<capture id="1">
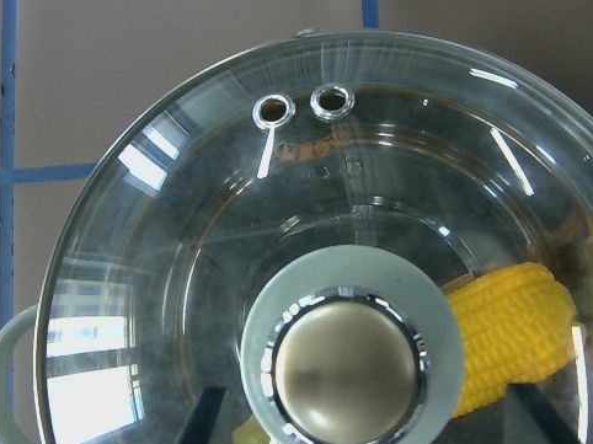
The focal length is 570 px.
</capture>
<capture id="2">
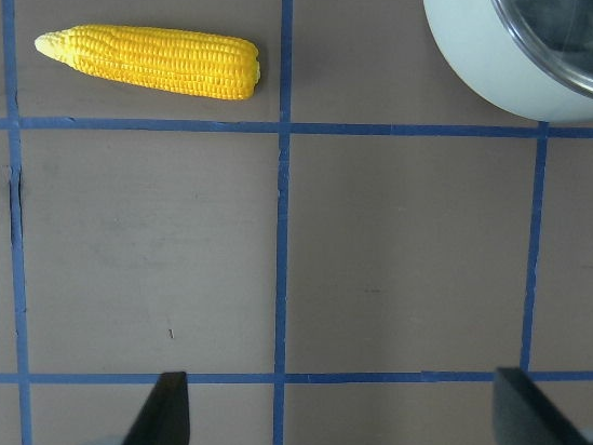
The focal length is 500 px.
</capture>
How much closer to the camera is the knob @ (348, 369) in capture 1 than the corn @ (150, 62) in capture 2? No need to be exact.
25 centimeters.

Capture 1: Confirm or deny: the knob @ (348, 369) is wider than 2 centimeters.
Yes.

